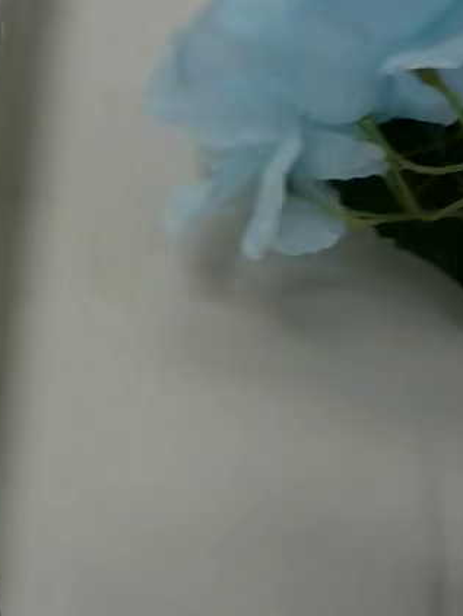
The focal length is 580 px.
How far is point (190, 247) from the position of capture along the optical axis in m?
0.177

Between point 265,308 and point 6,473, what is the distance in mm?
99

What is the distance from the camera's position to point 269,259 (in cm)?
17.4

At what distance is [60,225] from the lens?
18.1 cm

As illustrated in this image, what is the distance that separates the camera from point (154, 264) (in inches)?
7.02

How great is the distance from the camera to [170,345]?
0.586 feet

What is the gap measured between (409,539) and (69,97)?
0.172 m

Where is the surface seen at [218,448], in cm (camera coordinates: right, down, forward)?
(-0.4, 4.4, 17.8)

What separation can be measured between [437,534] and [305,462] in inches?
1.79

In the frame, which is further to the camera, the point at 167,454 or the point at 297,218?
the point at 167,454

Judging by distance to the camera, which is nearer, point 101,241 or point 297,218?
point 297,218

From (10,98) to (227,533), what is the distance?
15.3cm

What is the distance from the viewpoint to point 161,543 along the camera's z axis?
0.182m

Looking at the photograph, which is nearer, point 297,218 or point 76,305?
point 297,218

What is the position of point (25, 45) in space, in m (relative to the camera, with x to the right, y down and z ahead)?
(-0.064, -0.082, 0.180)

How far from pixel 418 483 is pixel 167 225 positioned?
0.361 feet

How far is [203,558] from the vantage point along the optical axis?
0.591 ft

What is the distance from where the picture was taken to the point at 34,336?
0.184 m

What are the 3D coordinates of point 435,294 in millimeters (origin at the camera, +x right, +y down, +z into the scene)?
(61, -4, 169)

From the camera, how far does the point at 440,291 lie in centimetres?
16.9

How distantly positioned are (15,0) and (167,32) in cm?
5.0
